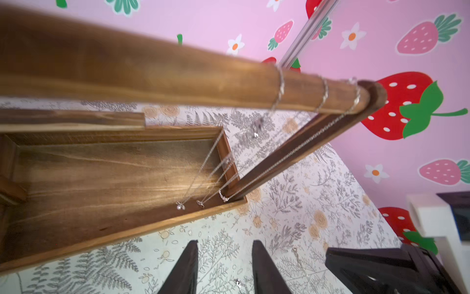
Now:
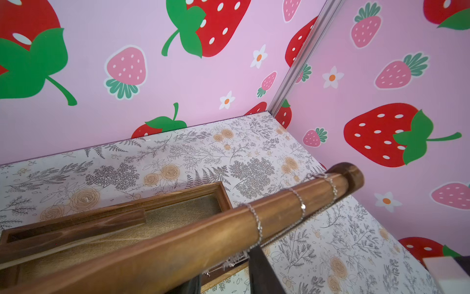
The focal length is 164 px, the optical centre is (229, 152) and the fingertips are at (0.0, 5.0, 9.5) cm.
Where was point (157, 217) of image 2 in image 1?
[154, 149]
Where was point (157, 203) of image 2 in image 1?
[155, 134]
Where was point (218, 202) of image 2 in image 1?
[217, 147]
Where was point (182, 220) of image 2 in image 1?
[179, 157]
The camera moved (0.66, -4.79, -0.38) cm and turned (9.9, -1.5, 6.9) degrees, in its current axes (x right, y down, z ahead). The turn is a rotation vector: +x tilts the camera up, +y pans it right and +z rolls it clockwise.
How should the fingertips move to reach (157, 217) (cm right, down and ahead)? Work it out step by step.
Match in image 1: (154, 149)
Lens distortion: small, but non-square pixels can throw off triangulation
Depth by eye: about 28.4 cm
Right of the camera: about -12.5 cm
Down from the camera: about 10.5 cm
From the fingertips = (right, down, depth) - fingertips = (-12.5, 10.5, 28.4) - (0.0, 5.0, 9.5) = (-12.5, 5.5, 18.9) cm
Between the fingers? no
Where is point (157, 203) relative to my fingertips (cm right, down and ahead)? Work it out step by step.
Match in image 1: (155, 134)
Lens distortion: small, but non-square pixels can throw off triangulation
Depth by eye: about 28.6 cm
Right of the camera: about -12.5 cm
Down from the camera: about 8.2 cm
From the fingertips = (right, down, depth) - fingertips = (-12.5, 8.2, 28.6) - (0.0, 5.0, 9.5) = (-12.5, 3.2, 19.1) cm
Between the fingers? no
